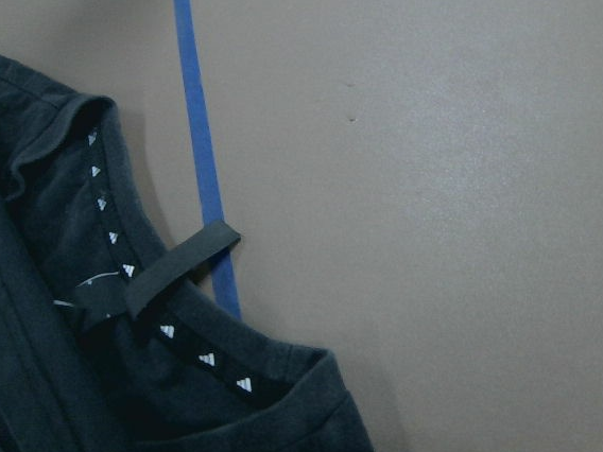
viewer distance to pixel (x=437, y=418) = 17.2 cm.
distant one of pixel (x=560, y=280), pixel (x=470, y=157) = Pixel (x=470, y=157).
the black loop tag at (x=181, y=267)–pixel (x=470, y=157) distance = 13.4 cm.
